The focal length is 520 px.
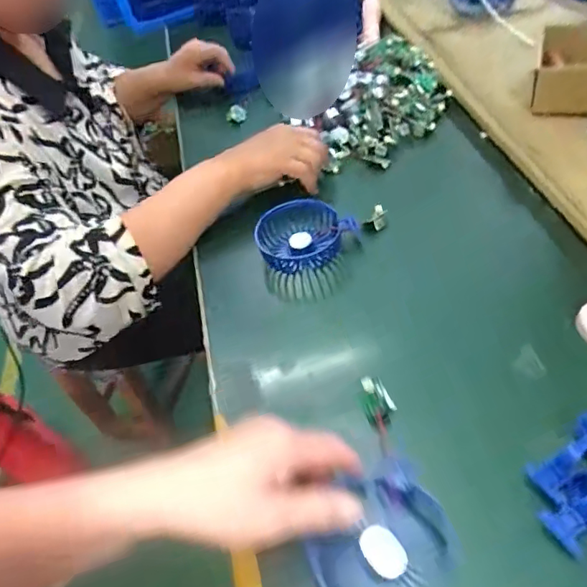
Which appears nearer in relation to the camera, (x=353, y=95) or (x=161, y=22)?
(x=353, y=95)

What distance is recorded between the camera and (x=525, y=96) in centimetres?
61.0

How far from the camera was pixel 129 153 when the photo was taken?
0.799 meters

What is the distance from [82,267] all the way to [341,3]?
84.9 cm

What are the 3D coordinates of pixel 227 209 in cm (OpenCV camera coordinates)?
(-7.7, -9.9, 60.8)

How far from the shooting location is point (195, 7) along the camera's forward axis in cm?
96.6

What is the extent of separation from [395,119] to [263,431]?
0.473 meters

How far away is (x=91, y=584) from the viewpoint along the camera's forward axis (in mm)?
485

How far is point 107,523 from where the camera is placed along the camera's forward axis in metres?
0.304

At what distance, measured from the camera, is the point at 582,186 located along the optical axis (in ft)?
1.702

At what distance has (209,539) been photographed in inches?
12.28

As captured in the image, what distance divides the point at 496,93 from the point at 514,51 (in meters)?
0.076

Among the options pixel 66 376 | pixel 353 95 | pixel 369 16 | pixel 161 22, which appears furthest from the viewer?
pixel 66 376

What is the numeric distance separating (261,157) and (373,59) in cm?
25.5

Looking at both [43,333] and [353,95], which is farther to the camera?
[43,333]

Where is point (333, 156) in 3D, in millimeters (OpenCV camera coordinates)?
(49, -170, 642)

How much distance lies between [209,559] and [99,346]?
43.3 cm

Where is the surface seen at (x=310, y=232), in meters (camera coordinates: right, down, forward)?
(0.018, -0.067, 0.566)

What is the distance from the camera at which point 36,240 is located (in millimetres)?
521

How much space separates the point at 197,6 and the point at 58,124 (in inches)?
18.22

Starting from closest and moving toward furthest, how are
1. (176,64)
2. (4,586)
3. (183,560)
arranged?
(4,586) → (183,560) → (176,64)

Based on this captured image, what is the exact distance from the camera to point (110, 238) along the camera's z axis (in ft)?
1.740

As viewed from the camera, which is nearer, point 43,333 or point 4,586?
point 4,586
